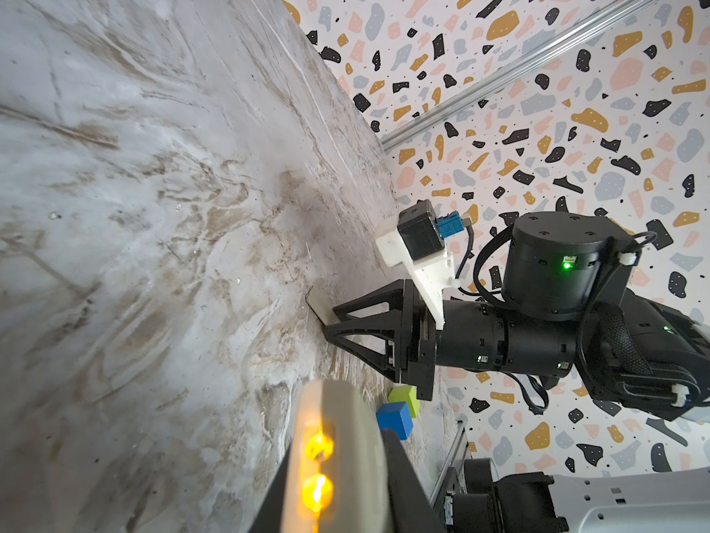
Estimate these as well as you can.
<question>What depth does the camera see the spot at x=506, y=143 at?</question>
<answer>Somewhere near 30.6 inches.</answer>
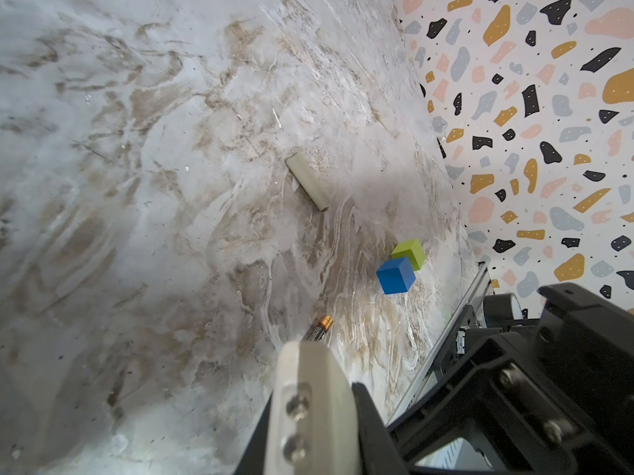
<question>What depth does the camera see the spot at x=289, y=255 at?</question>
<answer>Somewhere near 9.2 inches.</answer>
